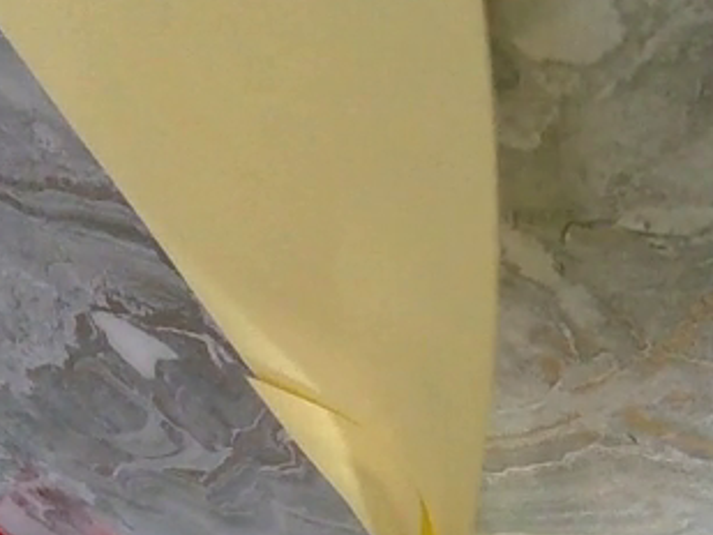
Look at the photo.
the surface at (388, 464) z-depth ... 13 cm
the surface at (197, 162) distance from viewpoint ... 12 cm
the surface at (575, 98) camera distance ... 8 cm
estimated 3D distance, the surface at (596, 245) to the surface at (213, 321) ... 8 cm
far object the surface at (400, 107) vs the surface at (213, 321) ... the surface at (213, 321)
